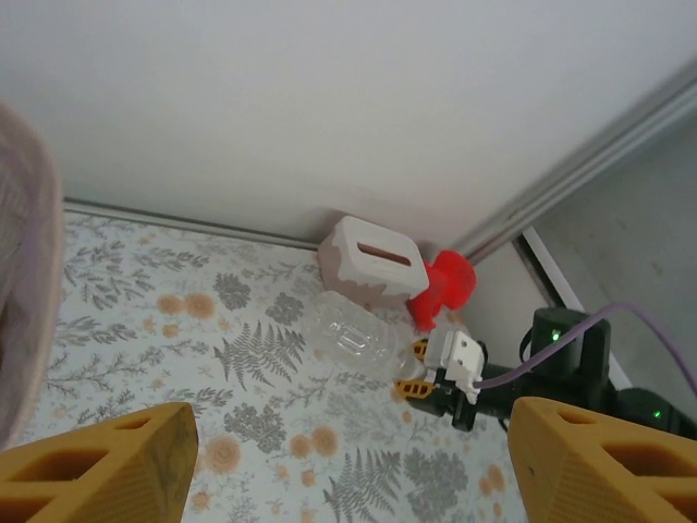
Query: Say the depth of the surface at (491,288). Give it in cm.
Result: Close to 107.4 cm.
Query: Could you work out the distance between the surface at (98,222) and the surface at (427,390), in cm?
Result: ~46.9 cm
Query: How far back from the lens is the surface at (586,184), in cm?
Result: About 87.1 cm.
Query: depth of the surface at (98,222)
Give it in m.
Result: 0.562 m, roughly.
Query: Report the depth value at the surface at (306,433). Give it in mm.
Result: I'd say 576 mm.
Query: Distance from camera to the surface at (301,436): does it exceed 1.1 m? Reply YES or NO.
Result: NO
